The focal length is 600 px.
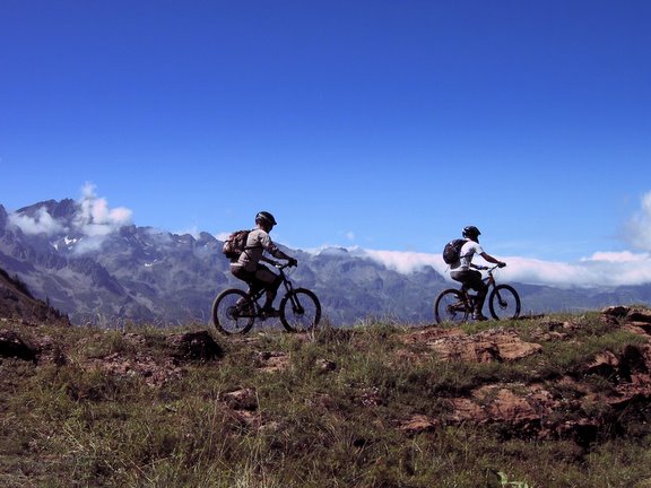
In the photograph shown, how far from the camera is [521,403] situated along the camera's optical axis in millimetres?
11837

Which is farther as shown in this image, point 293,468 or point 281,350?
point 281,350

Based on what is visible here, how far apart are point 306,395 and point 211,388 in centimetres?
171

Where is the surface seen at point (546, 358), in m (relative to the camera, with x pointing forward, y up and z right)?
(13.46, -2.59, 4.98)

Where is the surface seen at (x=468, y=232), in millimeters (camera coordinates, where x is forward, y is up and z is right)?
(18576, 364, 4442)

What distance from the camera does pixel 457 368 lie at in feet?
41.0

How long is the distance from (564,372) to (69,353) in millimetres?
10320

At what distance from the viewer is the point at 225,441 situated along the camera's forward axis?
8.53 metres

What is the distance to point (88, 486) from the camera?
735 centimetres

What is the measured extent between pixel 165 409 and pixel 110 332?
11.6ft

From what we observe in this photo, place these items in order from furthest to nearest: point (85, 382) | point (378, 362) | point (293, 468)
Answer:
1. point (378, 362)
2. point (85, 382)
3. point (293, 468)

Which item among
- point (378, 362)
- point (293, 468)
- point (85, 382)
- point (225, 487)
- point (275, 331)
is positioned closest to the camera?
point (225, 487)

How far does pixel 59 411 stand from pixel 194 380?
246 cm

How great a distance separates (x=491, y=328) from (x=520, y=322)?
42.6 inches

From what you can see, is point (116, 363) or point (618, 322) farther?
point (618, 322)

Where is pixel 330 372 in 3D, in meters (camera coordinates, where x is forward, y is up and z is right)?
(11.75, -2.52, 0.10)

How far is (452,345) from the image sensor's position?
13.6 m

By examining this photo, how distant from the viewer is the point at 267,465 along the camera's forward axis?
860cm

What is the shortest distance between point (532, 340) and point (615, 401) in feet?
7.30

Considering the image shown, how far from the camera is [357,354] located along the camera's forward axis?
12479mm

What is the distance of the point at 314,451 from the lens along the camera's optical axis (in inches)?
361

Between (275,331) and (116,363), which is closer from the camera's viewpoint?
(116,363)

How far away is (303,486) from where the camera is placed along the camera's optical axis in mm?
7947
